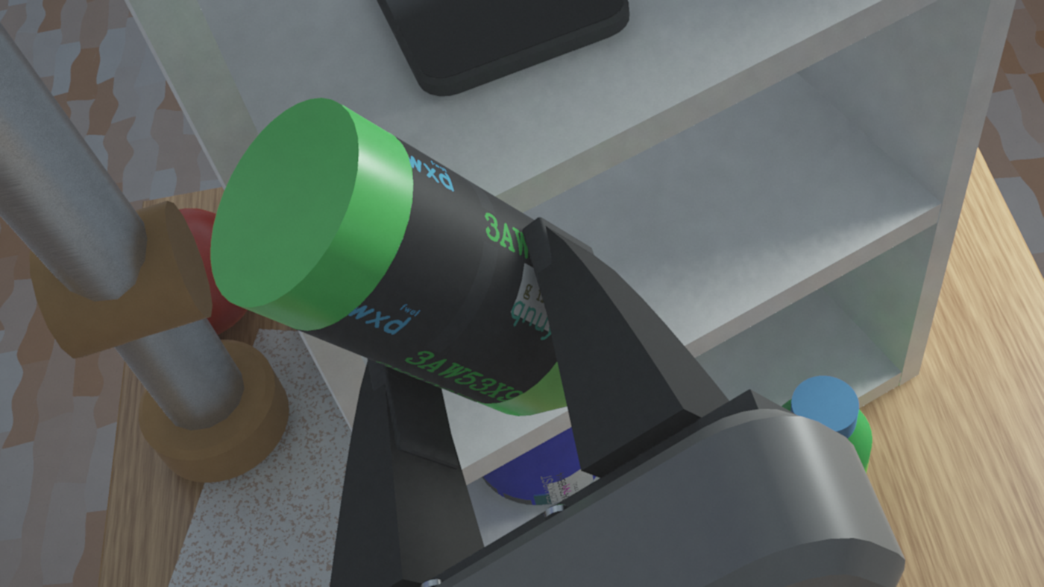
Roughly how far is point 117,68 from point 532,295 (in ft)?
7.35

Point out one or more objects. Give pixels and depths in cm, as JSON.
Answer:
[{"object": "bottle", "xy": [386, 258], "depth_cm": 23.0}]

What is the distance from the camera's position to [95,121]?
87.02 inches

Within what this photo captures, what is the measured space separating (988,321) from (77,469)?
1.46m

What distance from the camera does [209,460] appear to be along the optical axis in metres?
0.63

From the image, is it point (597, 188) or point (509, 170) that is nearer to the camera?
point (509, 170)

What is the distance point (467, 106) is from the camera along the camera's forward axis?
1.255 ft

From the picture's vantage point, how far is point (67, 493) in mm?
1717

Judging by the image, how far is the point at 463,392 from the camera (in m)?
0.27

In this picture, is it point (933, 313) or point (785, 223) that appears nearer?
point (785, 223)

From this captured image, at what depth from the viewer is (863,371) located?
2.044 ft

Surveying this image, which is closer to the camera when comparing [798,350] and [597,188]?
[597,188]

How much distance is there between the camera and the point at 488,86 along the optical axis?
387 millimetres

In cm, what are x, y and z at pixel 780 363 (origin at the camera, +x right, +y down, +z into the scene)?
(14.3, 3.9, 63.3)

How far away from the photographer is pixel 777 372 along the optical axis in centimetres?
63.0

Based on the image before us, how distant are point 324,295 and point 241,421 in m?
0.43

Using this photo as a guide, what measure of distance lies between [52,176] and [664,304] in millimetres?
259

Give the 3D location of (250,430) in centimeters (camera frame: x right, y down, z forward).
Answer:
(-15.0, 7.6, 63.4)
